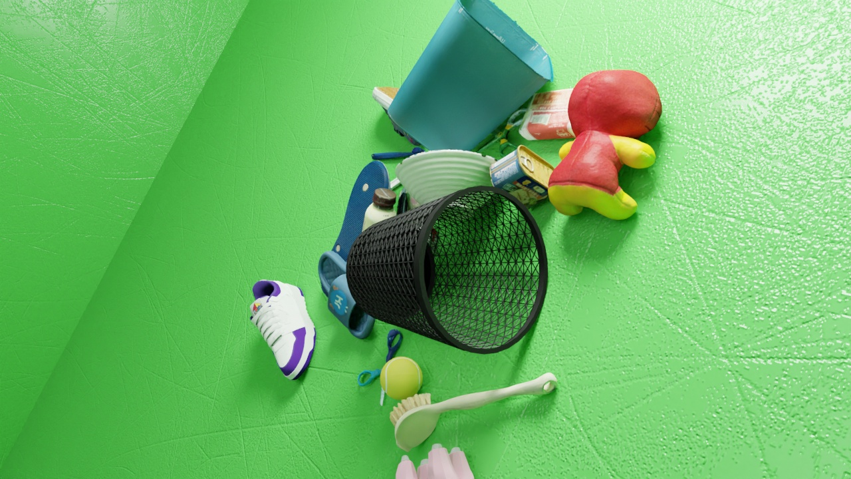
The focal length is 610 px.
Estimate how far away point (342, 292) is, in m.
1.09
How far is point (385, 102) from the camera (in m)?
1.23
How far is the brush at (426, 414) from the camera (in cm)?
83.6
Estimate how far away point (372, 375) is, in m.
1.01
